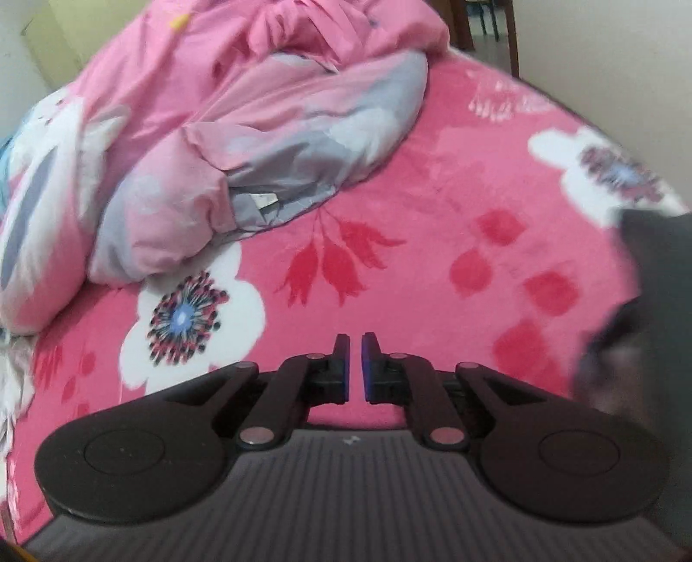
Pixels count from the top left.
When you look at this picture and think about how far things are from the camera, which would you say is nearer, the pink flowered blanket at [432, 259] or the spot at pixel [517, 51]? Looks like the pink flowered blanket at [432, 259].
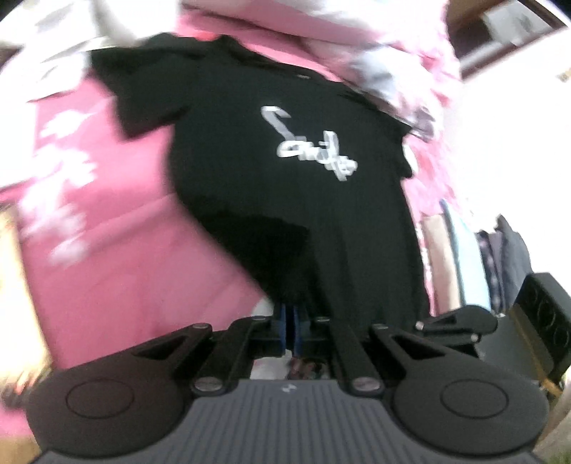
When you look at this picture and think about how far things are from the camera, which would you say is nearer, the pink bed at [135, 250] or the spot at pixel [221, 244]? Looks like the pink bed at [135, 250].
